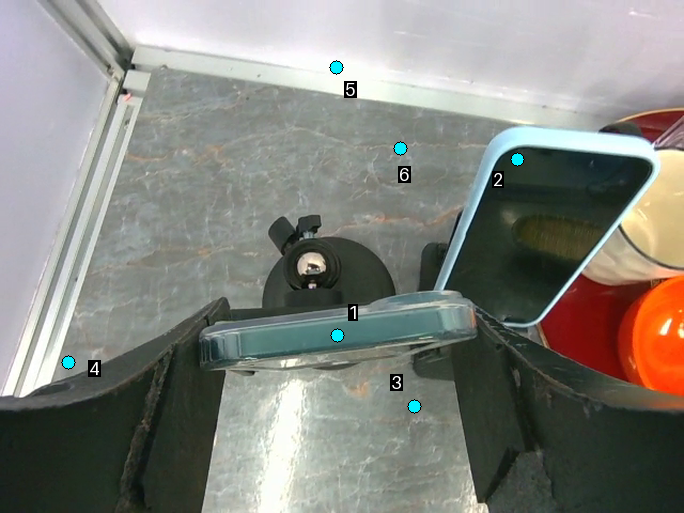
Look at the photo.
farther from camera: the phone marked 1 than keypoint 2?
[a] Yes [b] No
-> [b]
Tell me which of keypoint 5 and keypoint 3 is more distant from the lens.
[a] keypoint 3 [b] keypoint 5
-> [b]
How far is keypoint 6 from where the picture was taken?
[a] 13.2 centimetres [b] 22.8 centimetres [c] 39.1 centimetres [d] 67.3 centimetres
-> [c]
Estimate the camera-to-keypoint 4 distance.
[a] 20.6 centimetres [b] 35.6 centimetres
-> [b]
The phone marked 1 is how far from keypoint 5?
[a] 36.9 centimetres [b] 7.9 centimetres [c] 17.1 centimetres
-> [a]
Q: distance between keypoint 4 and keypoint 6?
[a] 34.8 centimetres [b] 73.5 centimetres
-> [a]
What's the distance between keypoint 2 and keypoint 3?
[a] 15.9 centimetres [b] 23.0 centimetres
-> [b]
